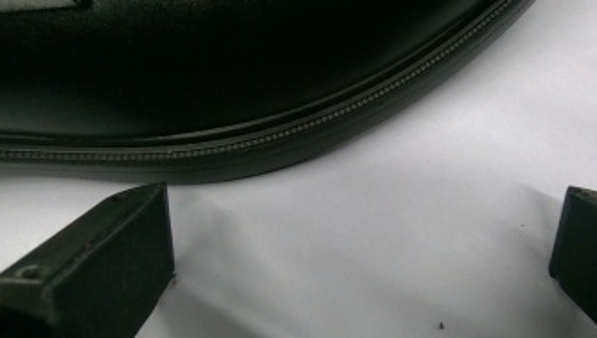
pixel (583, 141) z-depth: 13cm
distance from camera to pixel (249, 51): 12cm
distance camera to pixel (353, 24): 12cm
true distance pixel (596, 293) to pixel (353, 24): 9cm
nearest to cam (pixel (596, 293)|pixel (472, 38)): pixel (596, 293)
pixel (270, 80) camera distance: 12cm
